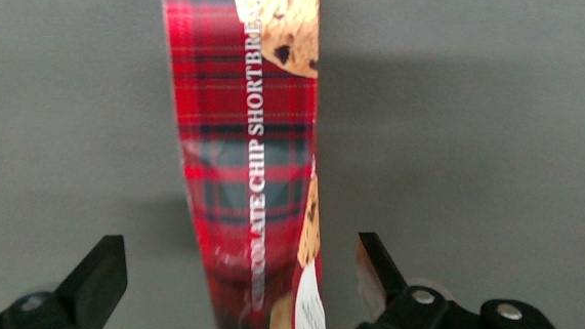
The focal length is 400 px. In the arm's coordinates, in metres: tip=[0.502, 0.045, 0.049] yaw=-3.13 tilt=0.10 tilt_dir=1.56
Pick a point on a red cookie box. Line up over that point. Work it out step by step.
Red cookie box: at (243, 114)
Going straight down, the gripper lands at: (237, 235)
Error right in the picture ≈ 0.005 m
Error up in the picture ≈ 0.060 m
Picture right, in the arm's axes = (cos(yaw), sin(yaw)) = (cos(-3.13), sin(-3.13)) = (-1.000, -0.012)
Picture up, in the arm's axes = (-sin(yaw), cos(yaw)) = (0.012, -1.000)
Move = error right × picture right + error up × picture up = 0.005 × (-1.000, -0.012) + 0.060 × (0.012, -1.000) = (-0.004, -0.060) m
New position = tip + move = (0.502, 0.045) + (-0.004, -0.060) = (0.498, -0.015) m
Distance to move = √((-0.004)² + (-0.060)²) = 0.060 m
Lined up before the move (within 0.02 m)? 0.060 ≥ 0.02, so no
